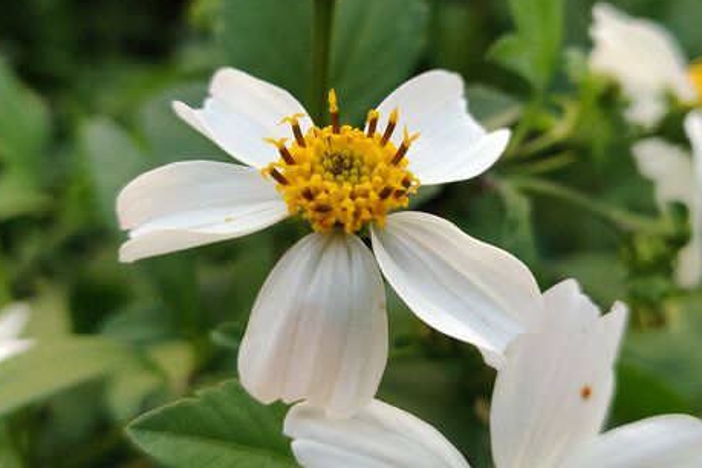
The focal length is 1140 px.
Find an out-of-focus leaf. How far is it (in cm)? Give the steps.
Pixel: (357, 26)
Endpoints: (222, 19), (422, 34)
Apparent size = sqrt((422 - 222)^2 + (34 - 19)^2) = 201 px
True size: about 2.0 cm
Distance = focal length * true size / apparent size = 1140 * 2.0 / 201 = 11.3 cm
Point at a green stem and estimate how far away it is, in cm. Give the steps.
Pixel: (589, 205)
Endpoints: (507, 178), (667, 231)
Apparent size = sqrt((667 - 507)^2 + (231 - 178)^2) = 169 px
True size: about 1.6 cm
Distance = focal length * true size / apparent size = 1140 * 1.6 / 169 = 10.8 cm
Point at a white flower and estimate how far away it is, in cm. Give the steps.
Pixel: (332, 262)
Endpoints: (152, 170), (540, 311)
Apparent size = sqrt((540 - 152)^2 + (311 - 170)^2) = 413 px
True size: about 3.0 cm
Distance = focal length * true size / apparent size = 1140 * 3.0 / 413 = 8.3 cm
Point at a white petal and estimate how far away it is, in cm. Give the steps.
Pixel: (318, 328)
Endpoints: (299, 399), (341, 233)
Apparent size = sqrt((341 - 299)^2 + (399 - 233)^2) = 171 px
True size: about 1.2 cm
Distance = focal length * true size / apparent size = 1140 * 1.2 / 171 = 8.0 cm
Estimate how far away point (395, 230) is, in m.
0.09
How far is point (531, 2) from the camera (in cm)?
10.8
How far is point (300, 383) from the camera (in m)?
0.08
